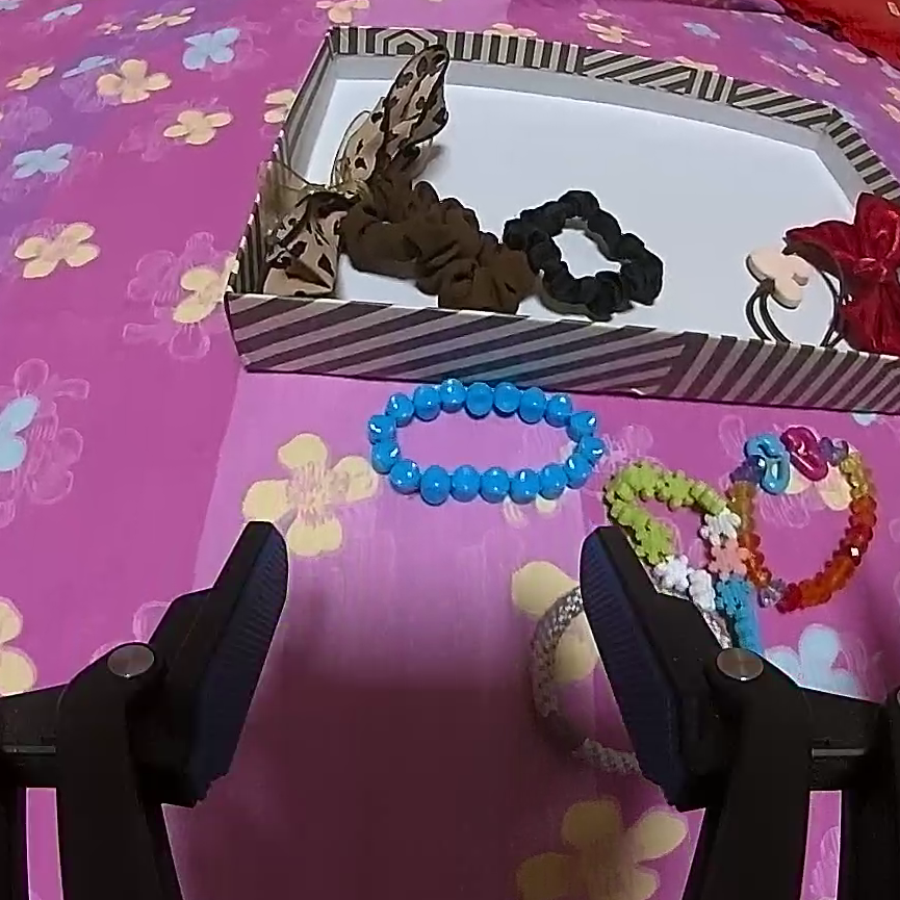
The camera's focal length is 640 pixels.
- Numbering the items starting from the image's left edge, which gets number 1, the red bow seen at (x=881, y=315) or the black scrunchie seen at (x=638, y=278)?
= the black scrunchie
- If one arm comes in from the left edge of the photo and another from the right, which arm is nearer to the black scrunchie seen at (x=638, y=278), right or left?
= right
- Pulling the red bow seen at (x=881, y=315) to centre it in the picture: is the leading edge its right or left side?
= left
